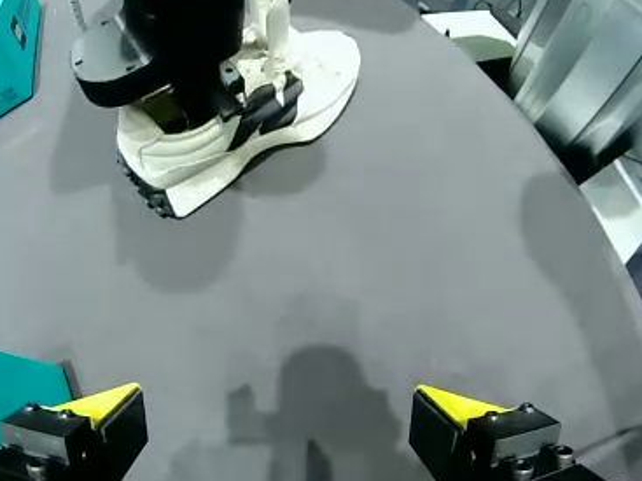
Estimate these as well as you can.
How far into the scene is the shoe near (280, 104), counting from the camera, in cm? 32.0 centimetres from the camera.
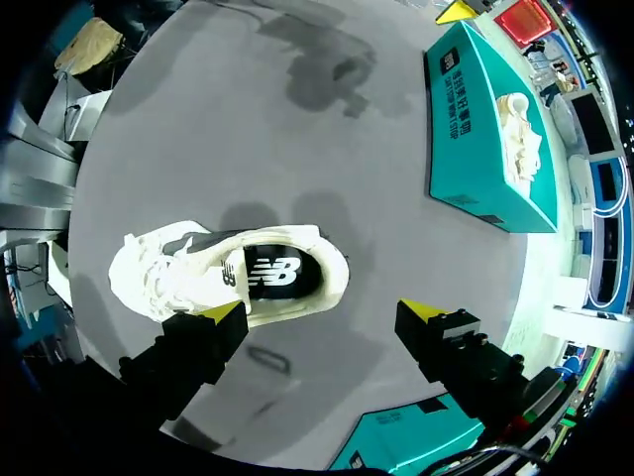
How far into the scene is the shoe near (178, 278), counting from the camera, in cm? 15.4 centimetres from the camera.
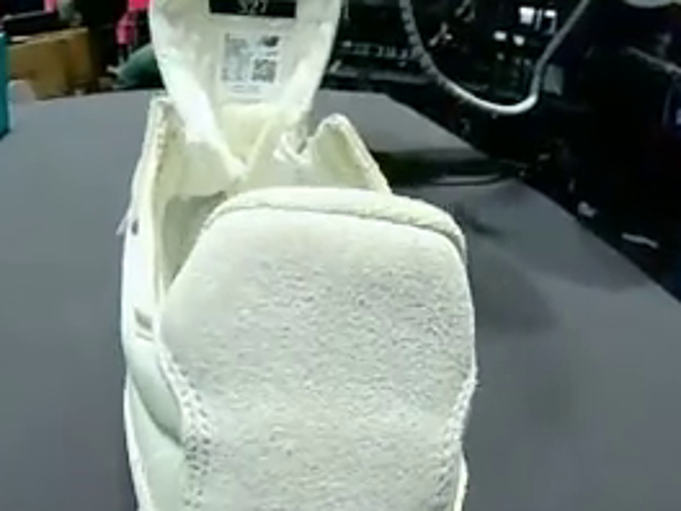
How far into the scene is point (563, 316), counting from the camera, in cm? 30.8 centimetres from the camera.
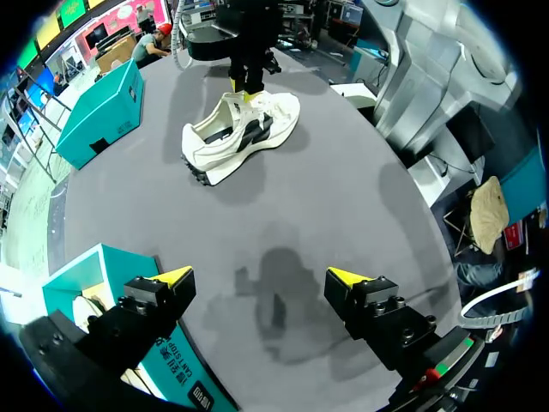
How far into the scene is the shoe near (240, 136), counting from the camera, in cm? 29.1 centimetres from the camera.
